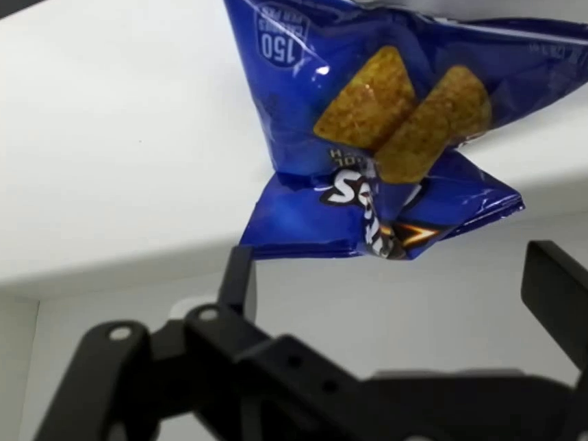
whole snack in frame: Yes.
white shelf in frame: Yes.
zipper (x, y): Not visible.
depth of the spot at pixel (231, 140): 25.7 cm.
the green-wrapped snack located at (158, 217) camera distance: Not in view.
